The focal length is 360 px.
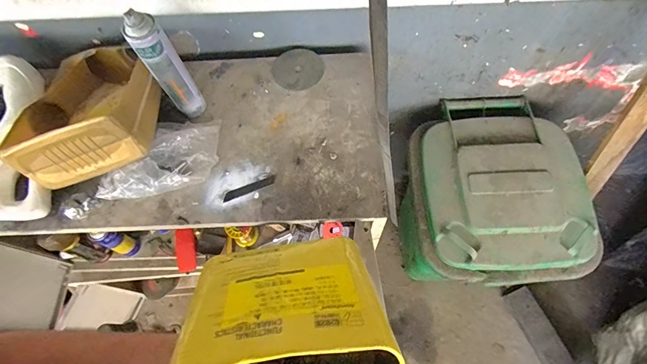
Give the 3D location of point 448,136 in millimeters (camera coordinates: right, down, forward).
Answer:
(310, -113, 886)

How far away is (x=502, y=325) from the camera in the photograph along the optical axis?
1.213 metres

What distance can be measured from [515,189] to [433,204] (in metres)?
0.182

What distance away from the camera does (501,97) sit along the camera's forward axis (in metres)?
0.953

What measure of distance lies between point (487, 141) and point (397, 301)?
669 millimetres

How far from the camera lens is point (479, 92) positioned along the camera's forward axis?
36.57 inches

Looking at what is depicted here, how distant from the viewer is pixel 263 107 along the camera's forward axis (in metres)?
0.701

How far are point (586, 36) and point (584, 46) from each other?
0.035m

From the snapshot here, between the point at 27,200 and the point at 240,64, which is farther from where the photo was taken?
the point at 240,64

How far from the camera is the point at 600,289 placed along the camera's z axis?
1.190m

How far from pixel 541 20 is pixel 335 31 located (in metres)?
0.423

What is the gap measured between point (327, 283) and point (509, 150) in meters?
0.809

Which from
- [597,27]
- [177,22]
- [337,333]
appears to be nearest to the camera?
[337,333]

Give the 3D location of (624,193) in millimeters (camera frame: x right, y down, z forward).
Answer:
(1157, 45, 1379)

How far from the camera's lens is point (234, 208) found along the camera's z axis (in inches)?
24.35

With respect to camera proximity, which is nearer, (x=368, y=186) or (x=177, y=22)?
(x=368, y=186)

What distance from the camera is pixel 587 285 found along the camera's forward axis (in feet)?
3.957

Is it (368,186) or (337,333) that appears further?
(368,186)

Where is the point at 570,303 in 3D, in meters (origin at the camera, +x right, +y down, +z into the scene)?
(0.843, 0.414, 1.222)

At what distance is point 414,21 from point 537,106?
55.0cm

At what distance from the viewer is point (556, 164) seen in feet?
2.750

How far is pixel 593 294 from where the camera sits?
3.952 feet

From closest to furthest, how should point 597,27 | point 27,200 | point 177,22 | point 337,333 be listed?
point 337,333, point 27,200, point 177,22, point 597,27
